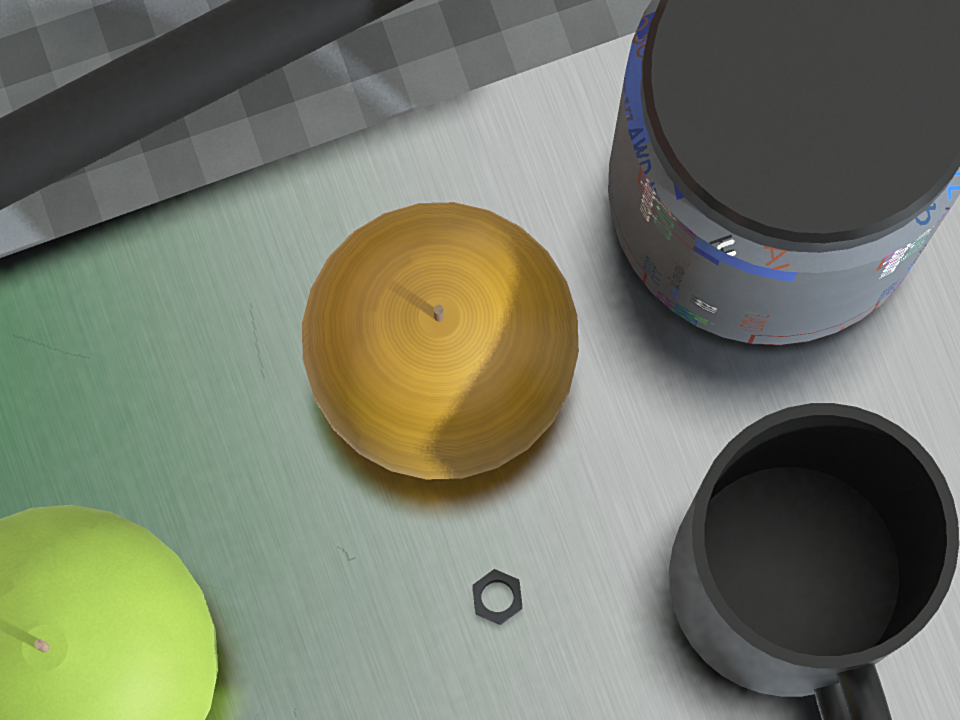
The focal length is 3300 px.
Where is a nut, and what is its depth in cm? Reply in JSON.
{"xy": [505, 580], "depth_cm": 89.1}
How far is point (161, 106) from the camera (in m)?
0.863
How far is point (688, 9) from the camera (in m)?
0.795
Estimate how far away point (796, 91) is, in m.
0.792
